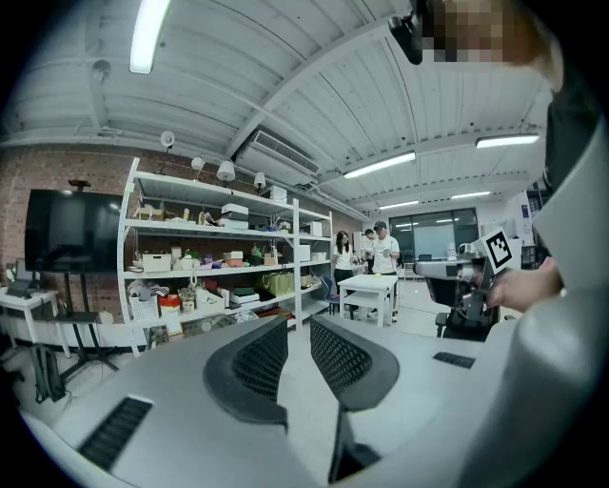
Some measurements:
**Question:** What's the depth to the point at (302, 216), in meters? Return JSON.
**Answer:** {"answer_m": 2.4}

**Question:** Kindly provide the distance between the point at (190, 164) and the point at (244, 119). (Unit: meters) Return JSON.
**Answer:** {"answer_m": 0.9}

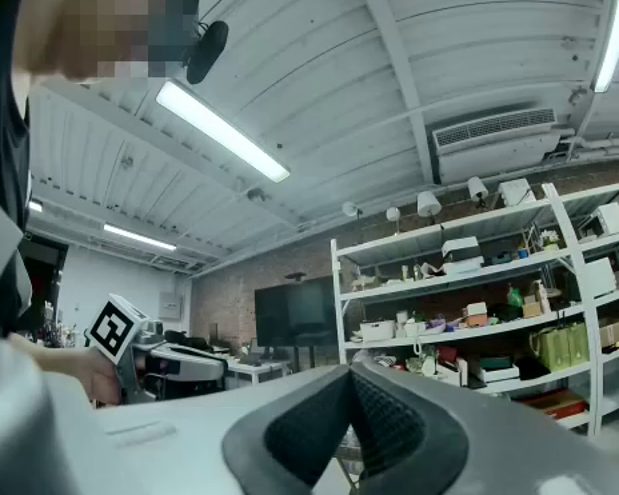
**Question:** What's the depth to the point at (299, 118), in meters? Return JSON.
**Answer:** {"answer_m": 1.6}

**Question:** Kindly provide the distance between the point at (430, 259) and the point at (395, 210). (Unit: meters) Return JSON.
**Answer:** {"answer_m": 0.7}

